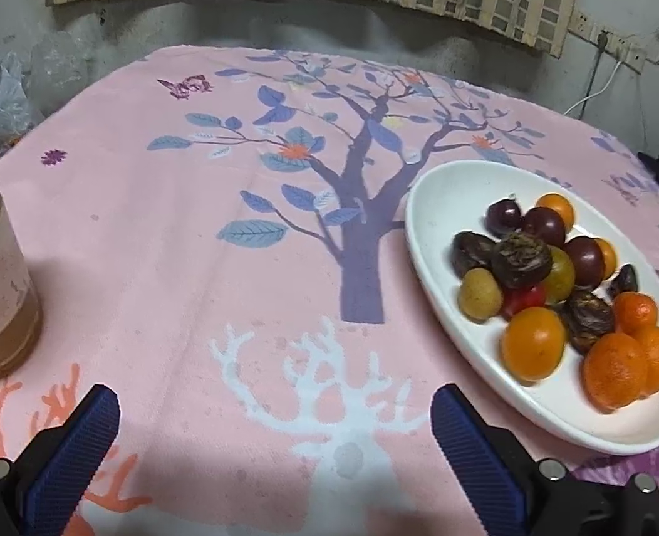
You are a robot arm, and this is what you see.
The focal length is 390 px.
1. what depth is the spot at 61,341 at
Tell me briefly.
Somewhere near 6.3 in.
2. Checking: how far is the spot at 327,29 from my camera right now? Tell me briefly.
Somewhere near 35.5 in.
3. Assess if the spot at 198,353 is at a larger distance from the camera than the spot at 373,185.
no
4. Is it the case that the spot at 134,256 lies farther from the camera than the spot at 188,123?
no
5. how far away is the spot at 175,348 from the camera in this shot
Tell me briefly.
Roughly 6.8 in.
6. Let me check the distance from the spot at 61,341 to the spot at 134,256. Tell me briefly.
~2.7 in
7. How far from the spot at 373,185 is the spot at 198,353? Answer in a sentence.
My estimate is 7.5 in.
